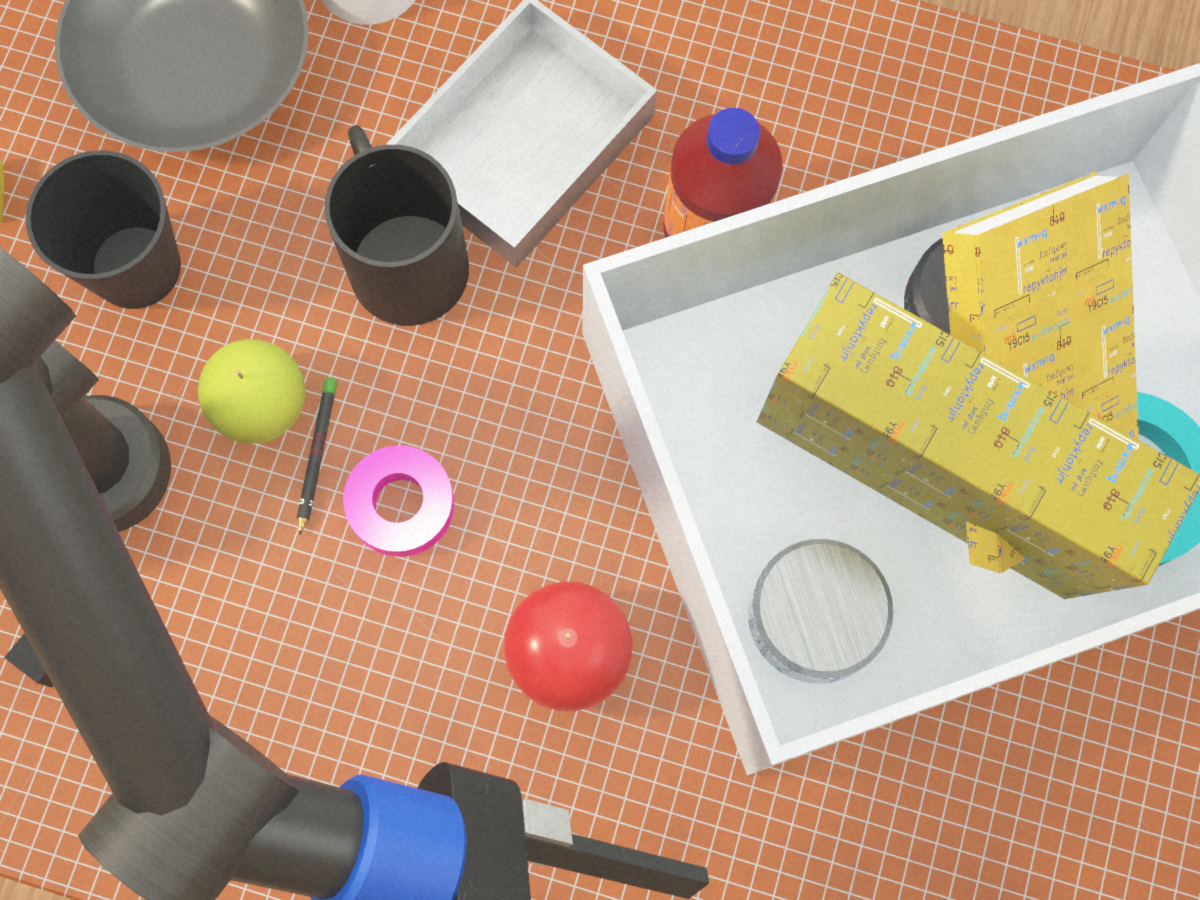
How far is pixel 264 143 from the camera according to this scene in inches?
39.98

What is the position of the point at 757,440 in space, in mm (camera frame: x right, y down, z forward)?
(101, -6, 964)

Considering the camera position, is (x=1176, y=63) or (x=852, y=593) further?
(x=1176, y=63)

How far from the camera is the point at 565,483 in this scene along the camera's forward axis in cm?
95.8

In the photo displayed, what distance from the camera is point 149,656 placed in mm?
594

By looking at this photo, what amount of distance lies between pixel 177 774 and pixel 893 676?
47.3cm

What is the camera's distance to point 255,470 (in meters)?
0.957

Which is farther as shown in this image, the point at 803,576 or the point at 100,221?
the point at 100,221

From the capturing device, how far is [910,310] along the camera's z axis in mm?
969

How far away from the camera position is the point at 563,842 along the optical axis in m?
0.746

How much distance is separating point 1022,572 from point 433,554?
1.191 ft

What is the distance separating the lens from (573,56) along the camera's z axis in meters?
1.027

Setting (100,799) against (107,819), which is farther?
(100,799)

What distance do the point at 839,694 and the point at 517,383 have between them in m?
0.283

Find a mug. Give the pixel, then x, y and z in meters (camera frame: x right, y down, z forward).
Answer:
(398, 225), at (-0.134, -0.149, 0.997)

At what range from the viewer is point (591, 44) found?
3.276 feet

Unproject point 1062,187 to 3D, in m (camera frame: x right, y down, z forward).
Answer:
(0.265, -0.151, 0.863)

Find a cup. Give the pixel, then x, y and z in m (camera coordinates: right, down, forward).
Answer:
[105,228], at (-0.323, -0.145, 0.983)

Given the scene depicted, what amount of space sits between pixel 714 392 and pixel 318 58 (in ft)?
1.177
